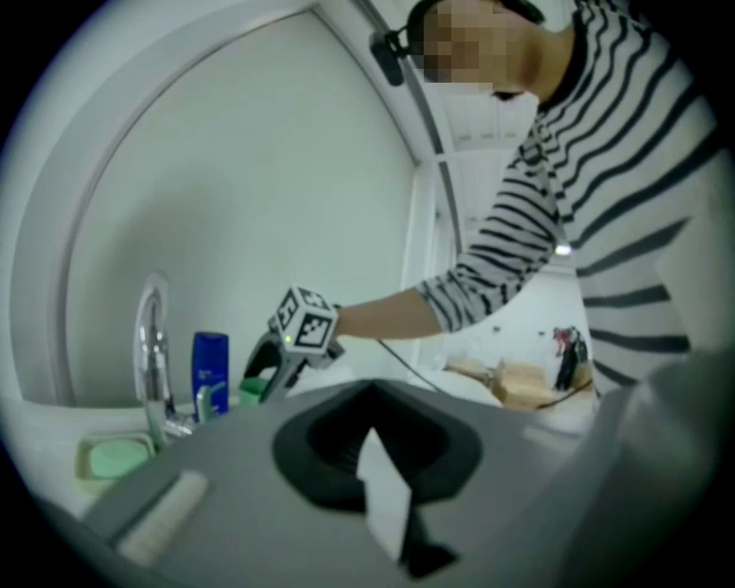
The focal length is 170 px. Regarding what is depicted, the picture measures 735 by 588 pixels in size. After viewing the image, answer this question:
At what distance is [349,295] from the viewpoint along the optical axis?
30.41 inches

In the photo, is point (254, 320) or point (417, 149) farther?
point (417, 149)

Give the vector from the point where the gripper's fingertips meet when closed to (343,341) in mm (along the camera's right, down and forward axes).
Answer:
(-117, 170, 656)

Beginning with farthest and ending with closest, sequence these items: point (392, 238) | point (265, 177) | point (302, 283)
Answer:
point (392, 238) → point (302, 283) → point (265, 177)

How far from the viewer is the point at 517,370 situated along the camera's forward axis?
151.6 cm

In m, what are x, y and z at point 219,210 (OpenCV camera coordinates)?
(-0.357, -0.198, 0.320)

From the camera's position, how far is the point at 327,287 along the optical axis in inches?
25.74

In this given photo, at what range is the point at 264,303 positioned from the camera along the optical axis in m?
0.45

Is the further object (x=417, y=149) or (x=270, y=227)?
(x=417, y=149)

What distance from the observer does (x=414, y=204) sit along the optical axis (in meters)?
1.31

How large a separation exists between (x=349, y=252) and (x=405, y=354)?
2.770ft

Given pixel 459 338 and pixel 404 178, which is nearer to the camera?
pixel 404 178

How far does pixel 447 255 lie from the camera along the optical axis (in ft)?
7.05

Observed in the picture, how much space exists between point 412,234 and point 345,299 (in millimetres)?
847

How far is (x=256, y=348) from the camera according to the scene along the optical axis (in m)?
0.28

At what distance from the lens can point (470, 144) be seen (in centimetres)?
117.2

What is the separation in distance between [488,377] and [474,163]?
221.1 centimetres

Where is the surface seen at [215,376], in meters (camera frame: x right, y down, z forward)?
(-0.223, 0.122, 0.190)

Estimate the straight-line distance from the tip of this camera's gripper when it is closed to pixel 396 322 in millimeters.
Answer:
178

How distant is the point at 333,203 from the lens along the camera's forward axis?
0.63m

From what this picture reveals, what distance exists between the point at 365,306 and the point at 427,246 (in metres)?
1.09

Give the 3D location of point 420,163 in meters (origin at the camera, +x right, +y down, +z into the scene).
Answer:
(0.481, -1.175, 1.329)

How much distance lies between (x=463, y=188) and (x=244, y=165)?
2.29 metres

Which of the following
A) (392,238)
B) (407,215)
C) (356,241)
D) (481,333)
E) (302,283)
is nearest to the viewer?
(302,283)

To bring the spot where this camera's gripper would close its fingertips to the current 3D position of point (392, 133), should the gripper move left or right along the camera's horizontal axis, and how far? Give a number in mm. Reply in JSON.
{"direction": "right", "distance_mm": 165}

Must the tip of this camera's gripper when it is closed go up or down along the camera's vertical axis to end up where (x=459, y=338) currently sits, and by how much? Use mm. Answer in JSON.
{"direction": "down", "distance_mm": 865}

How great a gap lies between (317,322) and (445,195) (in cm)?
209.1
